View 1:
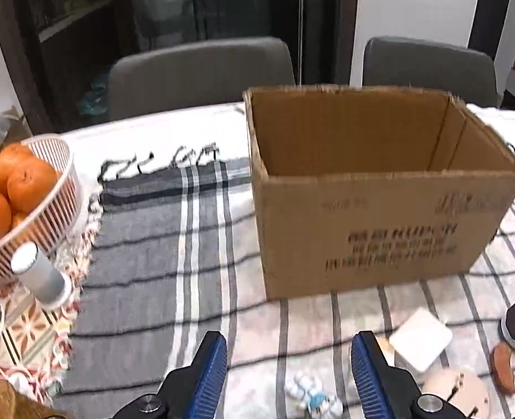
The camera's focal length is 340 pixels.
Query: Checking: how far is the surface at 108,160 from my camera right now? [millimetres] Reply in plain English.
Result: Maybe 524 mm.
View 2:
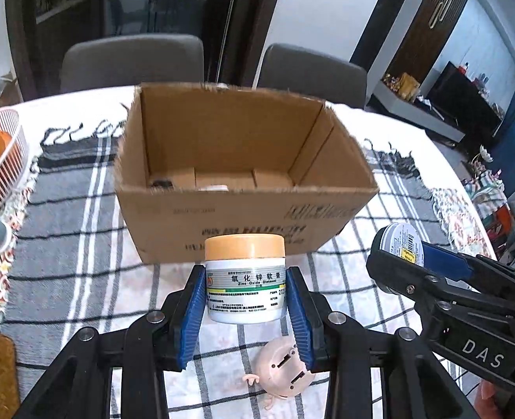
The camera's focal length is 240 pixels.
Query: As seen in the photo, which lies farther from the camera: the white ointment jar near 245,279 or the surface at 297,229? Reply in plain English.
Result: Probably the surface at 297,229.
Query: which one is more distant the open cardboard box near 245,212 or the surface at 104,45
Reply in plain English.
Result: The surface at 104,45, it's more distant.
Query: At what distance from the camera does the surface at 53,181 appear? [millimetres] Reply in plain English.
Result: About 280 mm.
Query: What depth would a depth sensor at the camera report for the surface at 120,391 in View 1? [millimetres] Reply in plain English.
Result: 262 mm.
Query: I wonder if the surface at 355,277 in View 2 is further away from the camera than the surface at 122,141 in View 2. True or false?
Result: true
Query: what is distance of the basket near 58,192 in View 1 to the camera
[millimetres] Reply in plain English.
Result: Roughly 374 mm from the viewpoint.
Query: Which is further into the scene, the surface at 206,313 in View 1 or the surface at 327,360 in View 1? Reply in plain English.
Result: The surface at 206,313 in View 1 is further away.
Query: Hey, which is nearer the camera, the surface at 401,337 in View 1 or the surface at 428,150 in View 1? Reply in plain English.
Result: The surface at 401,337 in View 1, I think.
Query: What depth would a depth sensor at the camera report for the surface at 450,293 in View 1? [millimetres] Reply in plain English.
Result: Close to 311 mm.
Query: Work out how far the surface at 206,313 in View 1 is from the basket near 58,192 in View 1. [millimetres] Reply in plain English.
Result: My estimate is 243 mm.
